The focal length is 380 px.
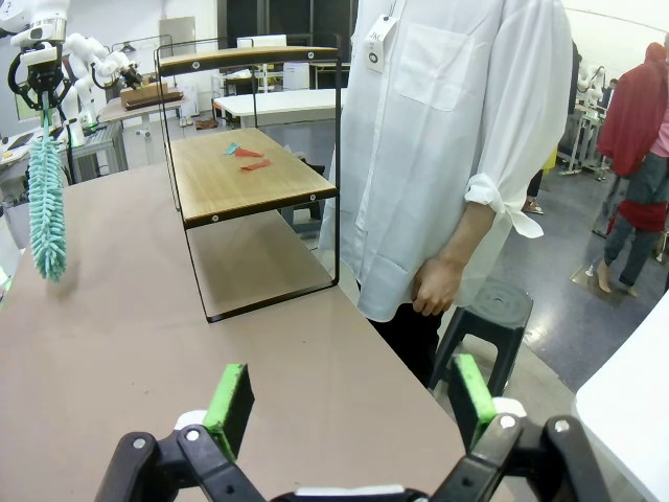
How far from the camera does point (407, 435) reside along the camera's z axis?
36.7 cm

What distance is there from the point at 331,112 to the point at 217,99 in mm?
759

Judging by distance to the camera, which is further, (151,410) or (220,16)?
(220,16)

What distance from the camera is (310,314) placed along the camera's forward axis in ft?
1.736

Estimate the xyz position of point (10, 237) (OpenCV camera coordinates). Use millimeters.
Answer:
(-932, -68, 787)

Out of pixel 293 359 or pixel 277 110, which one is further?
pixel 277 110

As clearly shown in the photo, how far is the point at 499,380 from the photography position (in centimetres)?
123.1

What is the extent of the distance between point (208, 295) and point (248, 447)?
27.2 cm

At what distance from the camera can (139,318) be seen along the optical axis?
505 millimetres

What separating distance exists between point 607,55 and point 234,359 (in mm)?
5852

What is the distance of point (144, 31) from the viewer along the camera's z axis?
406.3 centimetres

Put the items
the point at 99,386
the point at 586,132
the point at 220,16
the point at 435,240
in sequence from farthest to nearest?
the point at 220,16
the point at 586,132
the point at 435,240
the point at 99,386

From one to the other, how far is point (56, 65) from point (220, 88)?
4.675 meters

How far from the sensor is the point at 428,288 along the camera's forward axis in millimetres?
650

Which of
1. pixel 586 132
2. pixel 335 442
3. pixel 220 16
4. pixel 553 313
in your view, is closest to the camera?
pixel 335 442

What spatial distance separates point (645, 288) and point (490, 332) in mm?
1698

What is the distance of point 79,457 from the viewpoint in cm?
30.8

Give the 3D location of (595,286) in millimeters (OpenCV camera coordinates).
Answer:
(1590, 149, 1921)

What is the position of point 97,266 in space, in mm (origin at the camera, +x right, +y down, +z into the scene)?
(-449, 8, 612)

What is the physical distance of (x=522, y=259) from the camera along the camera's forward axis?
2155mm

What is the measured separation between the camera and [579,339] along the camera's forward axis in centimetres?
157.3

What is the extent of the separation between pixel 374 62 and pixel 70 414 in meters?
0.741

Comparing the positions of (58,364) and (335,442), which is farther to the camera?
(58,364)
